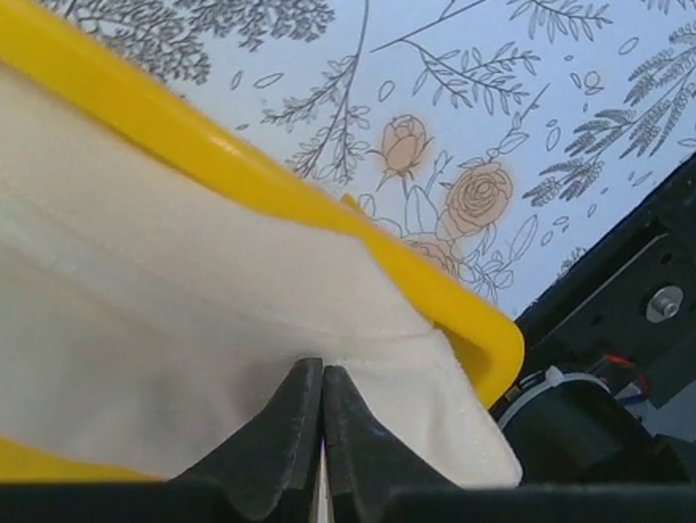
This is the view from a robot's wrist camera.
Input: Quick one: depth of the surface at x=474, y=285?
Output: About 25.8 cm from the camera.
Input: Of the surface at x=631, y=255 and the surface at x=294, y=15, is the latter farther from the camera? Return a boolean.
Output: false
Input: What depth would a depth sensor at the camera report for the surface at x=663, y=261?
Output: It's about 28.2 cm away.
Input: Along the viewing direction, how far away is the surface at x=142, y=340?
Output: Close to 14.6 cm.
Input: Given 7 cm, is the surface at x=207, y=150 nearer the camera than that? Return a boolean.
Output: false
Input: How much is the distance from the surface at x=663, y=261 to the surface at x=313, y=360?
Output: I'd say 20.4 cm.
